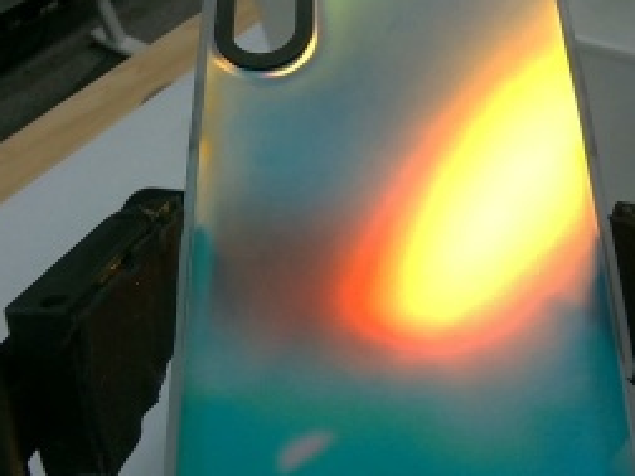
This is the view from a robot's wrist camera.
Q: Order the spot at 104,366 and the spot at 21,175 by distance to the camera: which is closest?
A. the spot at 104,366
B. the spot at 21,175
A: A
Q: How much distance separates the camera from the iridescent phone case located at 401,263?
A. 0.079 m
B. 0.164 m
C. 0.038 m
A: A
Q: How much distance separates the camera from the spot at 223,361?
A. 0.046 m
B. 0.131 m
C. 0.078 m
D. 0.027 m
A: C
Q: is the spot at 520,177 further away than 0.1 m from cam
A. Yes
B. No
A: B
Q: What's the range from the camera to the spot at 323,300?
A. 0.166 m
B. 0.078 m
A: B
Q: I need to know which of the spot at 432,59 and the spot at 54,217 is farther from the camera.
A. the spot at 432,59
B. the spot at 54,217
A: B
